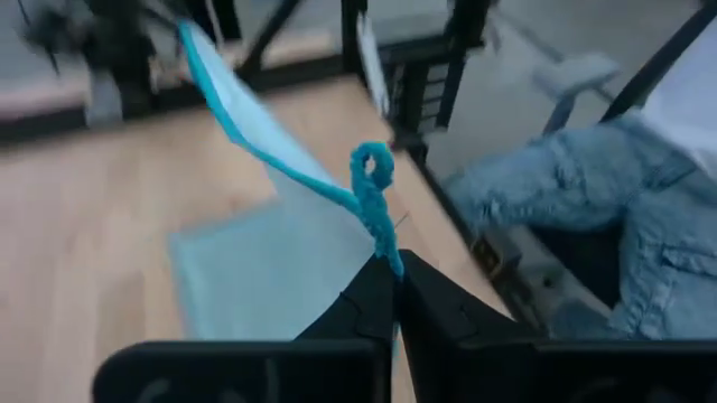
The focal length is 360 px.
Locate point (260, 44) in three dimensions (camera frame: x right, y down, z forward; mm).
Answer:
(-161, -257, 576)

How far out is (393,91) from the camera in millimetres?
718

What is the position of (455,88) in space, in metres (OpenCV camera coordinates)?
(0.198, -0.246, 0.764)

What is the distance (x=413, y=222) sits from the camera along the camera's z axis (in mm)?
470

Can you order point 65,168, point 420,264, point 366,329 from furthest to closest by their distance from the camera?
point 65,168, point 420,264, point 366,329

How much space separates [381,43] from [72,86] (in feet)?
1.823

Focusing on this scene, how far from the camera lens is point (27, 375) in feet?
1.154

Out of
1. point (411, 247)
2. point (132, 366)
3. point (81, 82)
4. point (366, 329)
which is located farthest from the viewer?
point (81, 82)

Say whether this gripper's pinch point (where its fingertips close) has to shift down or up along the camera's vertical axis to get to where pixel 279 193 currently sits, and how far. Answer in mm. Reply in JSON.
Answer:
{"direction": "up", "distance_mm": 35}

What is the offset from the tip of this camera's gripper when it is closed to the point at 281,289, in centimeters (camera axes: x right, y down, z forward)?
(-10.0, 7.6, 30.1)

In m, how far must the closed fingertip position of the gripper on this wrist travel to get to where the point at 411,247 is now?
0.342

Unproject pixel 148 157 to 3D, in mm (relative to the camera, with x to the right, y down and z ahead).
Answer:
(-317, -71, 536)

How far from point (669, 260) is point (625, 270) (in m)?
0.075

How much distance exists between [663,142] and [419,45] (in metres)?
0.575

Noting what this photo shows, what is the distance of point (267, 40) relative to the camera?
57.3 cm

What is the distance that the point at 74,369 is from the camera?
0.354 meters

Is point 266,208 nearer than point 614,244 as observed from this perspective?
Yes

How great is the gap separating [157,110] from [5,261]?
0.284 m

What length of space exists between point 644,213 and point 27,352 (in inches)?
39.69

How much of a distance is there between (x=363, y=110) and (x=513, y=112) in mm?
1480

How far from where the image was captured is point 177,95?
595mm

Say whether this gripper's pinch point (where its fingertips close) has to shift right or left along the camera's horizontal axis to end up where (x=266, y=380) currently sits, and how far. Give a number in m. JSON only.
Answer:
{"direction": "left", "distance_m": 0.020}

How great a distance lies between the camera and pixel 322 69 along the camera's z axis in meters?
0.655

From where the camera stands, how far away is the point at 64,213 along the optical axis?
471 millimetres

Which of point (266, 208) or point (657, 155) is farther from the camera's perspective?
point (657, 155)

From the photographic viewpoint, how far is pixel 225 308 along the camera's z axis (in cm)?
39.6

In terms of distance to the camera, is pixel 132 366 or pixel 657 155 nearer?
pixel 132 366
